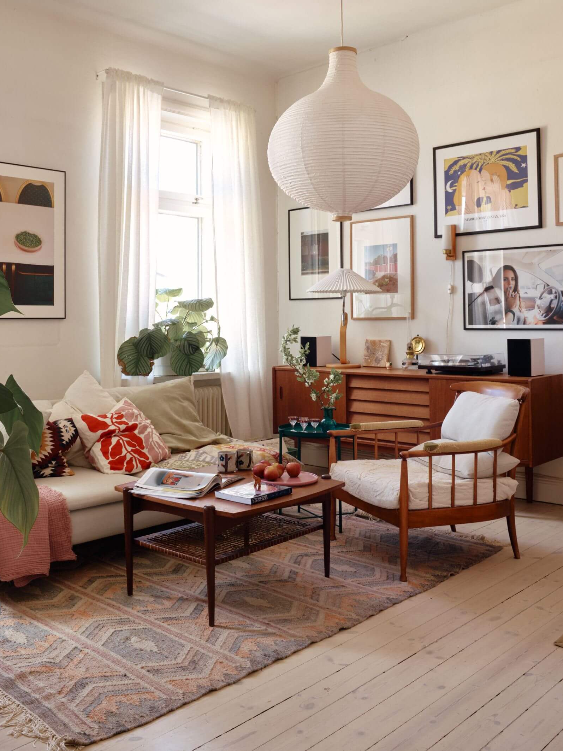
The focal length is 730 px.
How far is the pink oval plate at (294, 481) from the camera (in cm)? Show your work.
Endpoints: (271, 482), (317, 480)
Real span ≈ 21.1 cm
Span in pixels = √((317 - 271)² + (482 - 480)²) = 46 px
Distance from the camera = focal length × real span / span in pixels = 730 × 21.1 / 46 = 334.8 cm
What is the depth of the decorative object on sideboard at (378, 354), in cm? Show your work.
Endpoints: (363, 353), (389, 353)
Real span ≈ 19.9 cm
Span in pixels = 389 - 363 = 26 px
Distance from the camera = focal length × real span / span in pixels = 730 × 19.9 / 26 = 558.7 cm
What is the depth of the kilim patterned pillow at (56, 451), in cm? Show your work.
Endpoints: (57, 420), (56, 476)
Real span ≈ 30.1 cm
Span in pixels = √((57 - 56)² + (476 - 420)²) = 56 px
Distance from the camera = focal length × real span / span in pixels = 730 × 30.1 / 56 = 392.4 cm
